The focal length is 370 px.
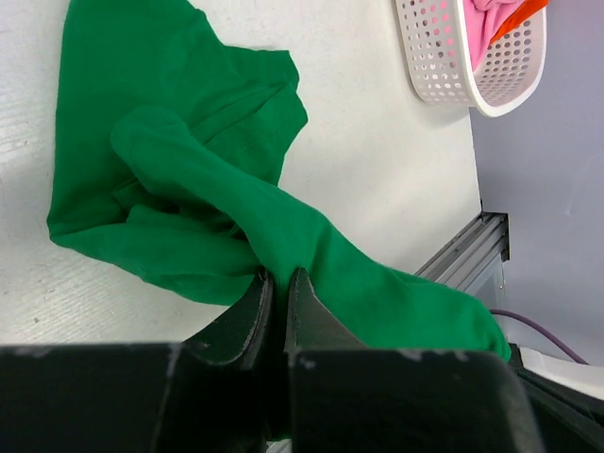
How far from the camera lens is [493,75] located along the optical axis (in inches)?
20.85

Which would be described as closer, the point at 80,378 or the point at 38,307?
the point at 80,378

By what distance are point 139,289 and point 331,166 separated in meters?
0.218

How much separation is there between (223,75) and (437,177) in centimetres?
33.9

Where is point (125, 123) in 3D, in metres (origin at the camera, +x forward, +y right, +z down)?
(0.239, -0.113, -0.070)

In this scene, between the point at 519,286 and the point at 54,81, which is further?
the point at 519,286

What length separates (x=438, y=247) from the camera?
0.539 metres

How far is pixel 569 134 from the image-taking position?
54.5cm

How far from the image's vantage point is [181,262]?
0.579 feet

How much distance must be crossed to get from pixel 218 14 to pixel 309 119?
119mm

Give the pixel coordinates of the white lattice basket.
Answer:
(444, 66)

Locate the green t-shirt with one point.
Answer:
(189, 179)

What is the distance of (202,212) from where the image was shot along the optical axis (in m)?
0.199

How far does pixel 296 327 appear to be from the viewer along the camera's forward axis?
0.086 meters

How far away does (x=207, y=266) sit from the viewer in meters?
0.168

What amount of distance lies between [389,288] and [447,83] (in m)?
0.321

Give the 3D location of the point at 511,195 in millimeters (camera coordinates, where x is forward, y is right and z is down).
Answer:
(645, 369, -61)

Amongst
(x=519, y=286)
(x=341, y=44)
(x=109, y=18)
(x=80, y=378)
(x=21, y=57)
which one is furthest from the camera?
(x=519, y=286)

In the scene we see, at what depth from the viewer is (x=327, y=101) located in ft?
1.216
